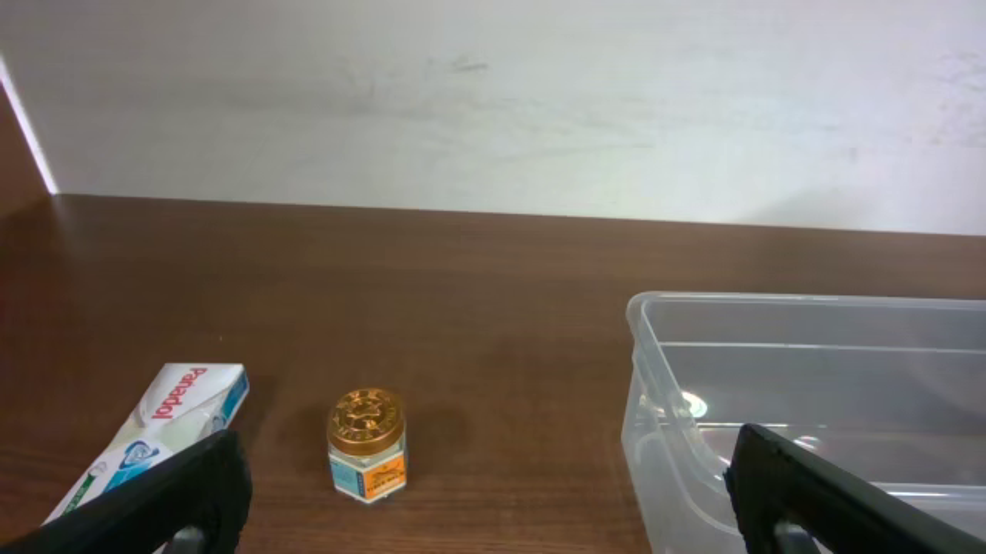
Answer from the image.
If a tag for the gripper must sit beside it facing away from the gold lid, should it go on the gripper's right or left side?
right
Which side of the container near [854, 371] do I nudge, left or right, so it ends up closer to the middle of the image?
right
